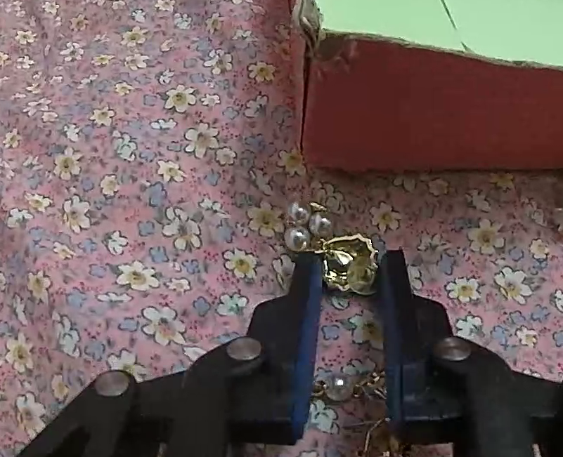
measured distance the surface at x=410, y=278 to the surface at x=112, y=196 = 8.7 centimeters.
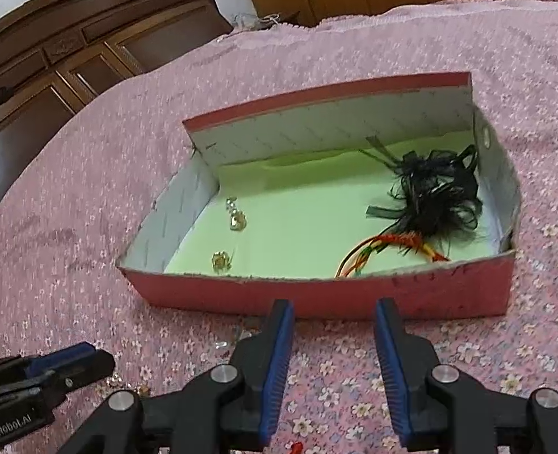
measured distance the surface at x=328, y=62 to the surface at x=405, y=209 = 37.9 centimeters.
